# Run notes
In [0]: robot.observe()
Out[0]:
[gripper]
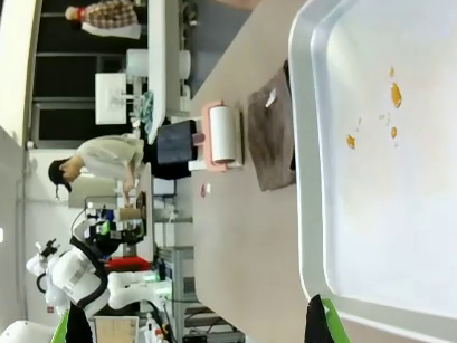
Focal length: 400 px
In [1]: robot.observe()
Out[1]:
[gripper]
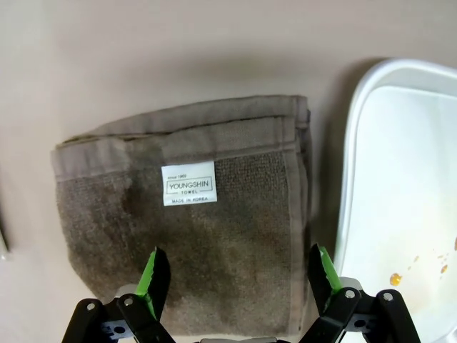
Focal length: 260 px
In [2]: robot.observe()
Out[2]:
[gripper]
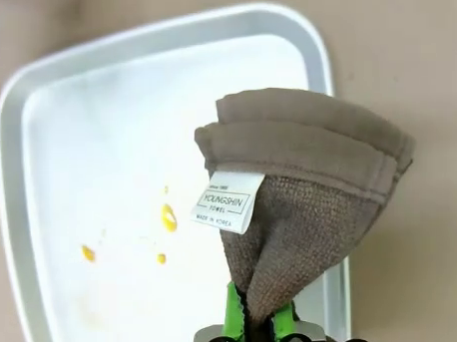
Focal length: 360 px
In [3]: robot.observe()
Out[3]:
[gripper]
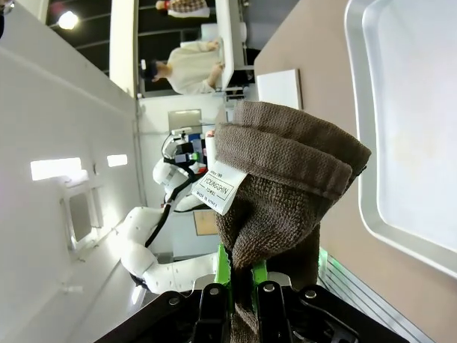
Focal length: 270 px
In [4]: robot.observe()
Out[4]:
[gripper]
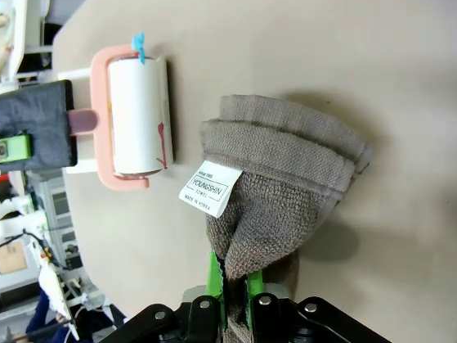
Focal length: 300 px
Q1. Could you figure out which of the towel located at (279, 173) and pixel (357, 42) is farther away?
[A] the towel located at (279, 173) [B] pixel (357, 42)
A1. B

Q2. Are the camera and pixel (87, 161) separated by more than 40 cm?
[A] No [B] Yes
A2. A

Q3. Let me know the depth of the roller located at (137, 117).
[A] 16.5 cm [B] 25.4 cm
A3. B

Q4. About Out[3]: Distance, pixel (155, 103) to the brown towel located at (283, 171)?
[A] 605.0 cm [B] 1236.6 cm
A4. A

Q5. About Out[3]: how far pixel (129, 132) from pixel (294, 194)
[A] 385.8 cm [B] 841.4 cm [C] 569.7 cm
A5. C

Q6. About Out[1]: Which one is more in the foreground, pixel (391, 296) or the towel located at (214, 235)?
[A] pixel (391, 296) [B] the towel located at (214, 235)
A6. A

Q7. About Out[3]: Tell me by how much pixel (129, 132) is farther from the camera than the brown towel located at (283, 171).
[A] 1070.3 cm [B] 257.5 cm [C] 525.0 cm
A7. C

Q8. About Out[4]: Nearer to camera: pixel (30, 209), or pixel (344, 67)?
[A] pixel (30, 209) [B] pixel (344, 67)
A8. B

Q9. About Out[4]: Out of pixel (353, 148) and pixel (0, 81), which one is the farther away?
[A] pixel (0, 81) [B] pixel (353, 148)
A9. A

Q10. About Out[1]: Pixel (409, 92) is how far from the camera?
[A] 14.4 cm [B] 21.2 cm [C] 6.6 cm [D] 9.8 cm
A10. A

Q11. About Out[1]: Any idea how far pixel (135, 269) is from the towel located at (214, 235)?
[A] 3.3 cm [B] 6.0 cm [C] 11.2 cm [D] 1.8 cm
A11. B

